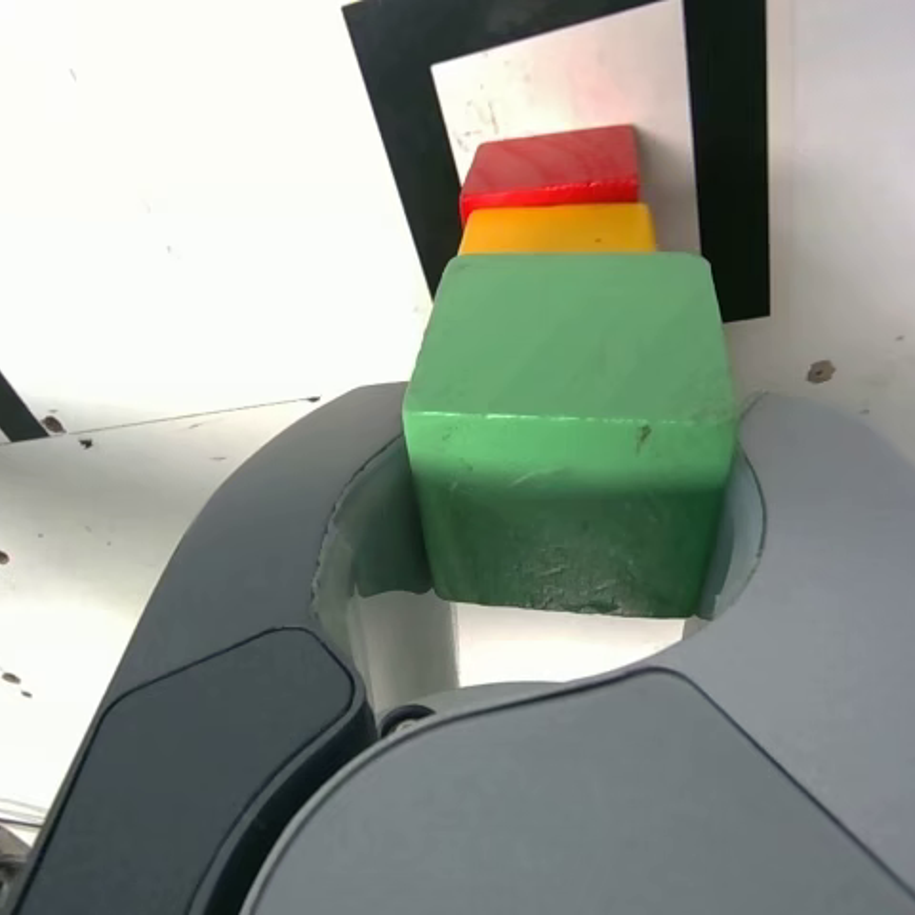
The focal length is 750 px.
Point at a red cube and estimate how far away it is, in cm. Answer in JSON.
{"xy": [576, 166], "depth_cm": 17.3}
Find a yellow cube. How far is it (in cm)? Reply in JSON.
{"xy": [588, 227], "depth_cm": 15.7}
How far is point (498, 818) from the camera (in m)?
0.054
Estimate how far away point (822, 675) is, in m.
0.061
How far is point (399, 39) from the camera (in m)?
0.185
